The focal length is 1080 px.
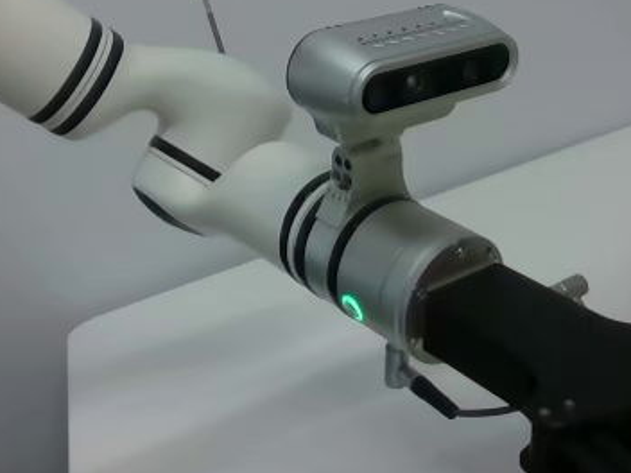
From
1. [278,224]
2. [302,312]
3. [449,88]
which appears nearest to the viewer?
[449,88]

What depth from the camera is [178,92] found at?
1.813 ft

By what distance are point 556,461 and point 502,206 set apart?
0.538m

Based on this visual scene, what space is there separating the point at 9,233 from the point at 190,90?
0.407 m

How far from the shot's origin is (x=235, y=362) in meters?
0.738

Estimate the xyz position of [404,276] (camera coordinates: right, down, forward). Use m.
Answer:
(0.035, 0.016, 0.428)

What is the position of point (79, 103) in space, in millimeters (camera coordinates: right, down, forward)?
(-114, -65, 529)

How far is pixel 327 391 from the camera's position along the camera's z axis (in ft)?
2.145

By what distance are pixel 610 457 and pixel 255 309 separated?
0.507 m

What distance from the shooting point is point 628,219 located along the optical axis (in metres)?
0.774

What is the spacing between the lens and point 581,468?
34.4cm

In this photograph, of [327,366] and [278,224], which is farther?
[327,366]

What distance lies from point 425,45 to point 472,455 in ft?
0.705

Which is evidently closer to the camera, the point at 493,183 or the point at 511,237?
the point at 511,237

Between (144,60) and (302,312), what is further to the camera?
(302,312)

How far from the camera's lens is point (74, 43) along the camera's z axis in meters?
0.521

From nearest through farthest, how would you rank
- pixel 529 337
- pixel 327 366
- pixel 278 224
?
1. pixel 529 337
2. pixel 278 224
3. pixel 327 366

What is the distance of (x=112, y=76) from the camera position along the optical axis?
0.533 metres

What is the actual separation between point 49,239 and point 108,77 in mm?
410

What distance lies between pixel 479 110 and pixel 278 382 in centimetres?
39.0

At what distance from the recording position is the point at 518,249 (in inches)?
30.79

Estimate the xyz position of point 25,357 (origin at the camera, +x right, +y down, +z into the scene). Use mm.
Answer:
(-244, 102, 936)

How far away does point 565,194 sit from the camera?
2.850 feet
